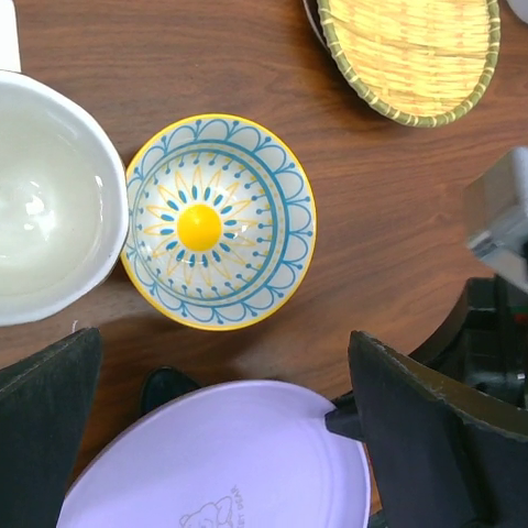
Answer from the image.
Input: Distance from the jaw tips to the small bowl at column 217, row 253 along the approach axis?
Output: It's 4.6in.
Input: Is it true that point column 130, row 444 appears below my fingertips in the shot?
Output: Yes.
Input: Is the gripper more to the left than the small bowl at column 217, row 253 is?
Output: No.
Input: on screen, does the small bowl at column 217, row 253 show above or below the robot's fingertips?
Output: The small bowl at column 217, row 253 appears above the robot's fingertips in the image.
